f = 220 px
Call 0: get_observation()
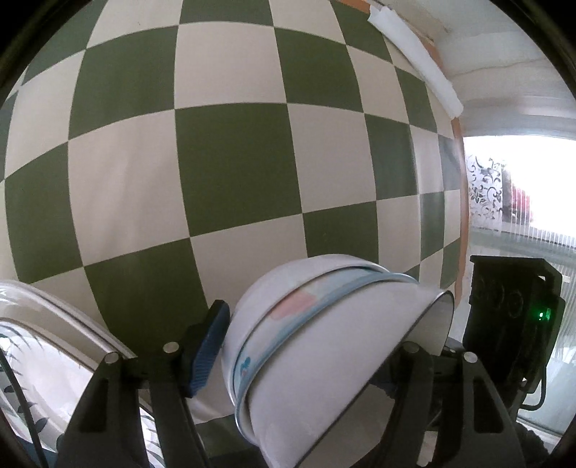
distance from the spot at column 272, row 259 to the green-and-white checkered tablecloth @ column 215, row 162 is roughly 70 millimeters
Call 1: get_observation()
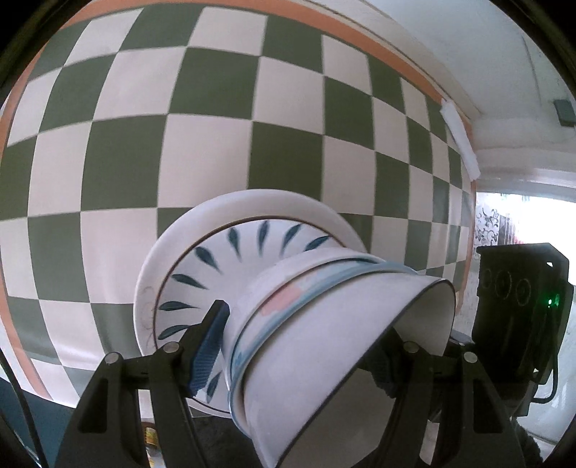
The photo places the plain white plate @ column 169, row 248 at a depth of 112 millimeters.
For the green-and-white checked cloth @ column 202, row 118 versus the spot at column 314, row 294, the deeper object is the green-and-white checked cloth @ column 202, row 118.
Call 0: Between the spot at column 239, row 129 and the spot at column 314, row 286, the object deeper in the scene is the spot at column 239, row 129.
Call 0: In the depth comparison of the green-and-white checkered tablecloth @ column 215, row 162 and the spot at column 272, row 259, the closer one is the green-and-white checkered tablecloth @ column 215, row 162.
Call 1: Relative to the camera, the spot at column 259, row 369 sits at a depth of 65 millimeters.
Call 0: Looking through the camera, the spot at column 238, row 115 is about 118 millimeters away.
